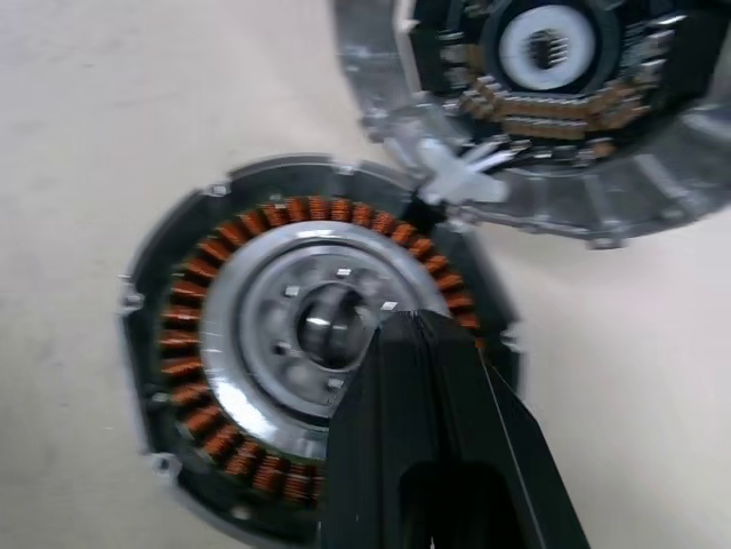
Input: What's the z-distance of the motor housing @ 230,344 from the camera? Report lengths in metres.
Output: approximately 0.104 metres
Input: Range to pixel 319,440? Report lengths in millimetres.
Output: approximately 100 millimetres
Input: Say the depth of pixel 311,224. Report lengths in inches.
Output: approximately 4.8 inches
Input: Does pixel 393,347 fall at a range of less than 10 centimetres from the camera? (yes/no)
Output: yes
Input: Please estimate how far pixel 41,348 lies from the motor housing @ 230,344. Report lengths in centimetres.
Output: approximately 5.3 centimetres
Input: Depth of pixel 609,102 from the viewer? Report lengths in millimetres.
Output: approximately 93 millimetres
